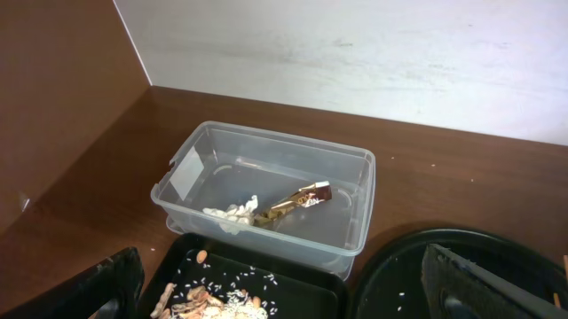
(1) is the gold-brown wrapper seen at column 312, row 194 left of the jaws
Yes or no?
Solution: No.
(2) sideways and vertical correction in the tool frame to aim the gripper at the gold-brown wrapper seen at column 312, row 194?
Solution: Right 0.049 m, down 0.201 m.
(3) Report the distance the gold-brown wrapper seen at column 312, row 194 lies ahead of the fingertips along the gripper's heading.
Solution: Approx. 0.352 m.
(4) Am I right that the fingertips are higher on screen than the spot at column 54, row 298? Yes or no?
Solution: Yes.
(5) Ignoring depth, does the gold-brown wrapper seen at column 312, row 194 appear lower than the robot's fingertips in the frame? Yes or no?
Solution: No.
